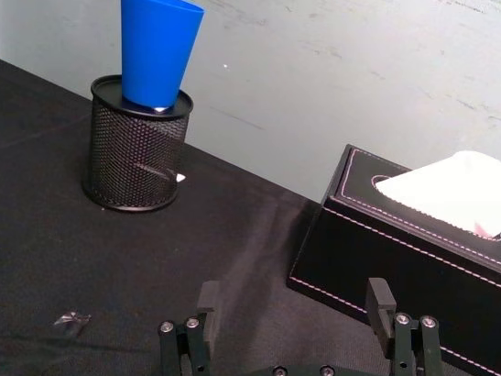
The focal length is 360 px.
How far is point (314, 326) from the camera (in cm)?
27.5
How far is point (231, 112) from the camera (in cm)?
72.6
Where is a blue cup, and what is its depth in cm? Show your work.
Pixel: (161, 23)
Opposite edges: (121, 39), (187, 60)
Span in pixels = sqrt((187 - 121)^2 + (60 - 39)^2) = 69 px
Actual span ≈ 5.0 cm
Depth = focal length * actual span / span in pixels = 360 * 5.0 / 69 = 26.1 cm
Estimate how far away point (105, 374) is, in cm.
20.0
